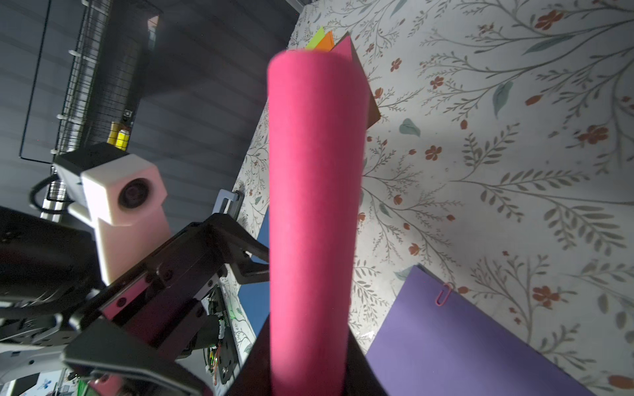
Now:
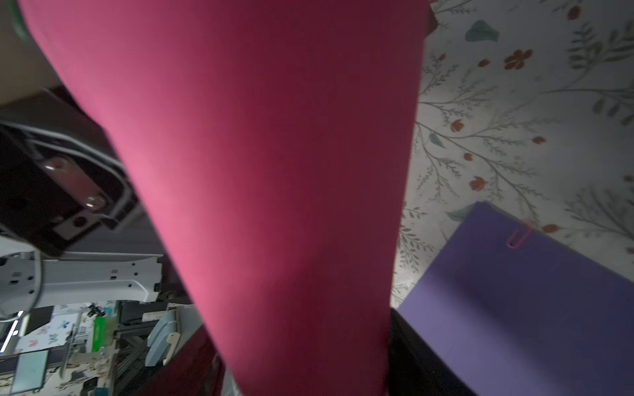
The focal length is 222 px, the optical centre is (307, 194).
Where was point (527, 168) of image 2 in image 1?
[445, 239]
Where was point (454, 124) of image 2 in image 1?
[396, 198]
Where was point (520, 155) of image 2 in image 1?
[440, 228]
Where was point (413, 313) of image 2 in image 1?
[375, 364]
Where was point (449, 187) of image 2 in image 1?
[395, 250]
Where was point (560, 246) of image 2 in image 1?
[470, 305]
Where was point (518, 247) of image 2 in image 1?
[444, 304]
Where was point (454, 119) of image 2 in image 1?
[395, 194]
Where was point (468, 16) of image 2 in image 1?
[400, 113]
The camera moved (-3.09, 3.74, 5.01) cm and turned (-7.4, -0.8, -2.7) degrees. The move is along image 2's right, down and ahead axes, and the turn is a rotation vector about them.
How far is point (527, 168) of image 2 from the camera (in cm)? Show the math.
In image 1: (445, 239)
Lens distortion: small
With the camera's turn undone = (445, 239) rotated by (7.4, 0.8, 2.7) degrees = (445, 216)
Shift in x = 445 - 527 = -82 px
Pixels from centre = 445 - 307 = 138 px
Depth = (focal length · move right - pixels from centre · move ahead) / shift = (222 · (-3.09) - 138 · 5.01) / (-82) = (-685.98 - 691.38) / (-82) = -1377.36 / (-82) = 16.8 cm
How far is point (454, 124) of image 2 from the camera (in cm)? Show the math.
In image 1: (396, 198)
Lens distortion: small
With the camera's turn undone = (396, 198) rotated by (7.4, 0.8, 2.7) degrees = (400, 174)
Shift in x = 400 - 454 = -54 px
Pixels from centre = 400 - 307 = 93 px
Depth = (focal length · move right - pixels from centre · move ahead) / shift = (222 · (-3.09) - 93 · 5.01) / (-54) = (-685.98 - 465.93) / (-54) = -1151.91 / (-54) = 21.3 cm
